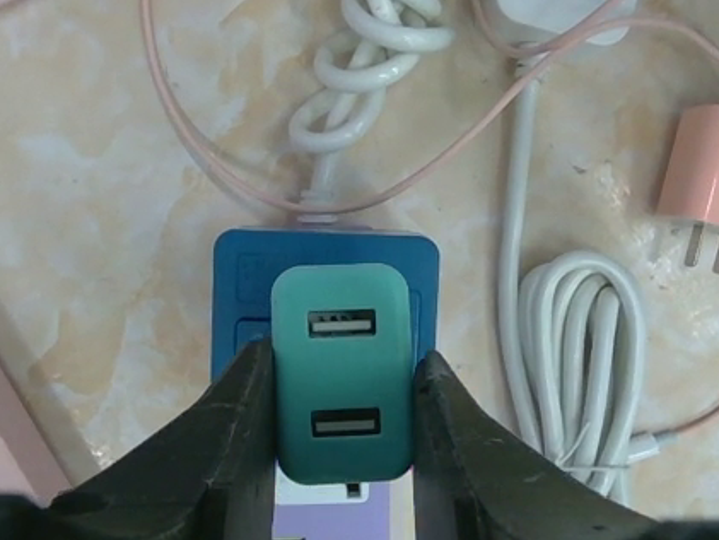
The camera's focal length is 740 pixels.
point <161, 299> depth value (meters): 0.28
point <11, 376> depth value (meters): 0.27
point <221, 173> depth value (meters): 0.28
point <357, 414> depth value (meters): 0.13
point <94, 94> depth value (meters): 0.27
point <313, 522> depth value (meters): 0.26
